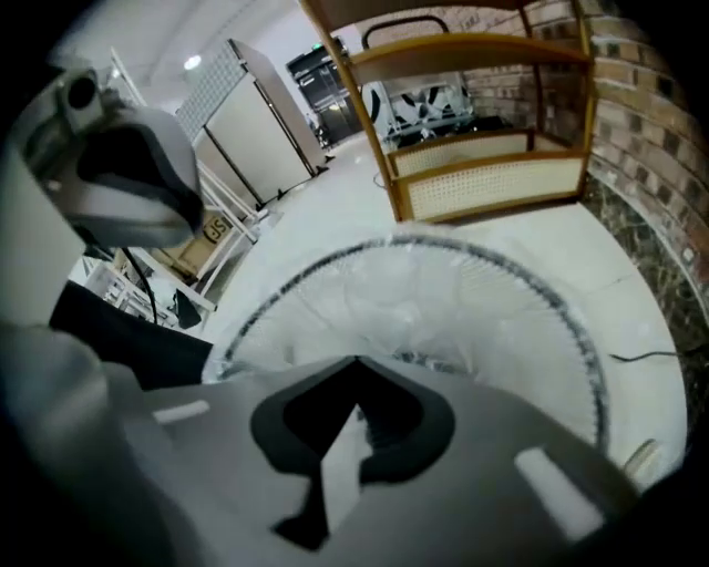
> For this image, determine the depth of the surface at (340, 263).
13.6 cm.
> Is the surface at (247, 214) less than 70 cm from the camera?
No.
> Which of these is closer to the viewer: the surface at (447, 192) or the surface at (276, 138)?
The surface at (447, 192).
